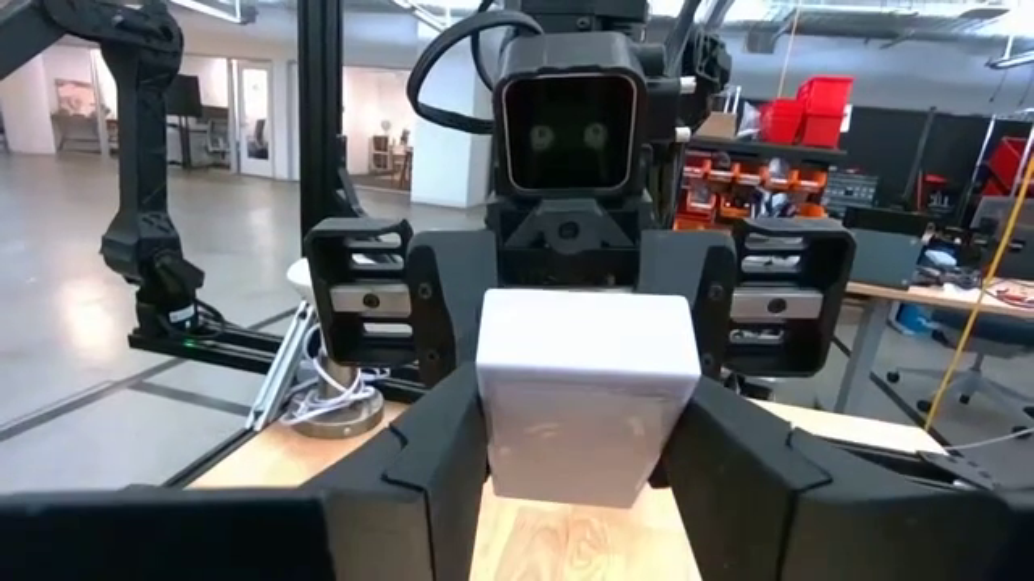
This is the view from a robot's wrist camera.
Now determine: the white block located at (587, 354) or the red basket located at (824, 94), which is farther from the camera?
the red basket
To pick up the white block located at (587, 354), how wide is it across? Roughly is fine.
It measures about 3 cm.
